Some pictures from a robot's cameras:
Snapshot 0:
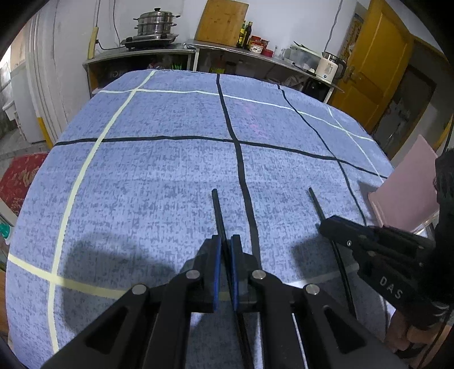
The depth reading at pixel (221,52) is 100.7 cm.
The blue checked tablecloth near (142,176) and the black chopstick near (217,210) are 7.5 cm apart.
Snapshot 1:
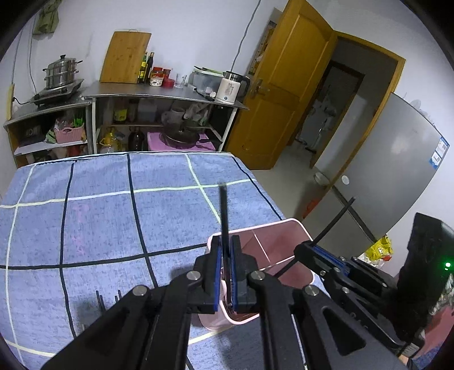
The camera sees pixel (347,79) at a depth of 194.9 cm.
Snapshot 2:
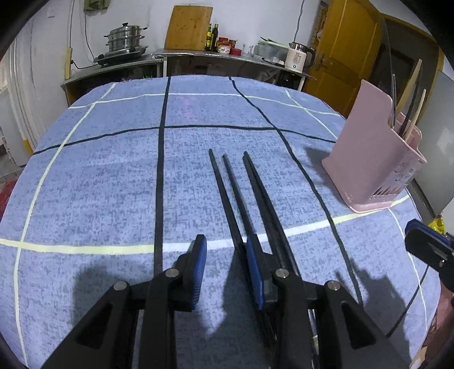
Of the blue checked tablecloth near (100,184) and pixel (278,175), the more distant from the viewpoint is pixel (278,175).
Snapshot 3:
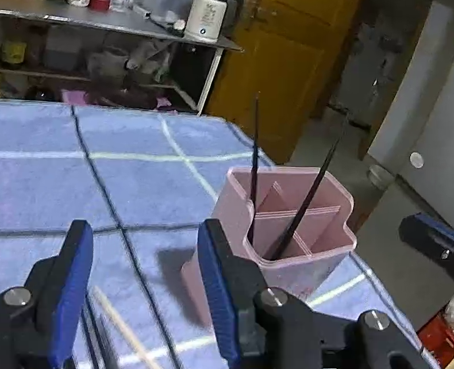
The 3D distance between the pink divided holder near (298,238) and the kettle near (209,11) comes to 121.6 cm.
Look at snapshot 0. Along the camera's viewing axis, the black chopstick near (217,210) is 14.3 cm out.
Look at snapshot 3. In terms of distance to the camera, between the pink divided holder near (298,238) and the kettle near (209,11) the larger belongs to the kettle.
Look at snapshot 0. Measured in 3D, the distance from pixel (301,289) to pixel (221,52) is 146.9 cm.
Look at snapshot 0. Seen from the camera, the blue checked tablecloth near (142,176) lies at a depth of 14.6 cm.
